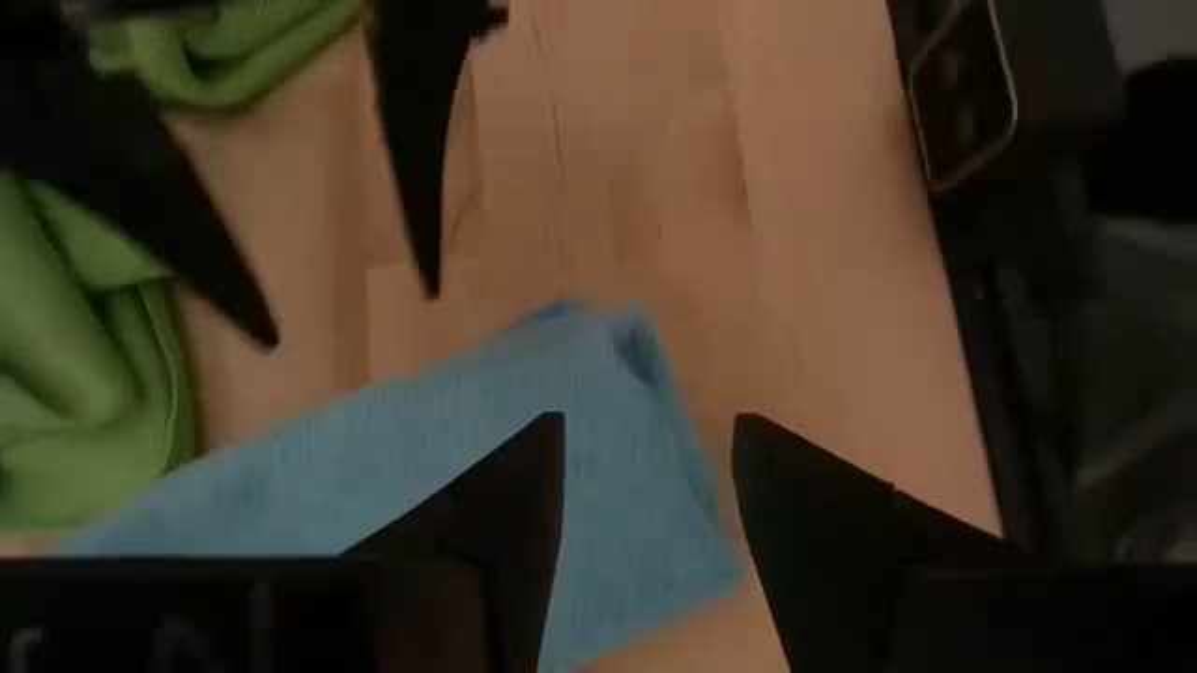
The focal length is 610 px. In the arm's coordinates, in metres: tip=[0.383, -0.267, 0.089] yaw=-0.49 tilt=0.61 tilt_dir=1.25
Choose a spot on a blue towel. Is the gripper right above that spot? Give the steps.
Blue towel: pixel (292, 494)
Spot straight below the gripper: (667, 466)
Error right in the picture ≈ -0.117 m
Error up in the picture ≈ -0.008 m
Picture right, in the arm's axes = (cos(yaw), sin(yaw)) = (cos(-0.49), sin(-0.49)) = (0.882, -0.471)
Picture up, in the arm's axes = (-sin(yaw), cos(yaw)) = (0.471, 0.882)
Move = error right * picture right + error up * picture up = -0.117 * (0.882, -0.471) + (-0.008) * (0.471, 0.882) = (-0.107, 0.048) m
Target = tip + move = (0.383, -0.267) + (-0.107, 0.048) = (0.276, -0.219) m
Length of the move = sqrt((-0.107)^2 + 0.048^2) = 0.117 m
Lined up (within 0.02 m)? 0.117 >= 0.02, so no
